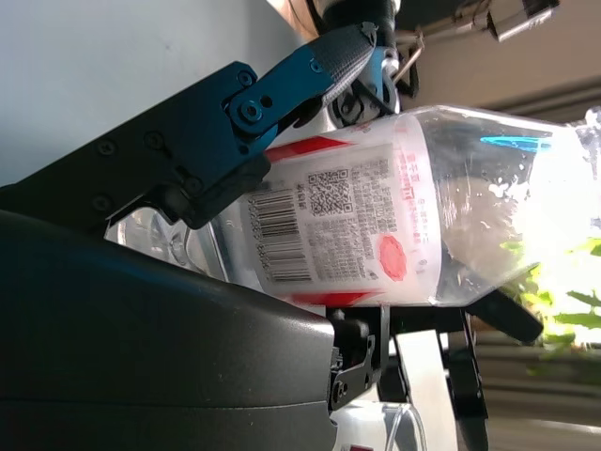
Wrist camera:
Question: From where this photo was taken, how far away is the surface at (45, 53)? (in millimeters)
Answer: 127mm

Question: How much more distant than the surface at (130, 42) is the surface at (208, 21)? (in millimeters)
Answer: 43mm

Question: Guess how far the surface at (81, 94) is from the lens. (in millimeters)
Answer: 136mm

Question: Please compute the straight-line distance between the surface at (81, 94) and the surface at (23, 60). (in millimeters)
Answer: 19mm

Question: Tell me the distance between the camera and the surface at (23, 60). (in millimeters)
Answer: 120mm

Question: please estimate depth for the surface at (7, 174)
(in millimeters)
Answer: 111mm

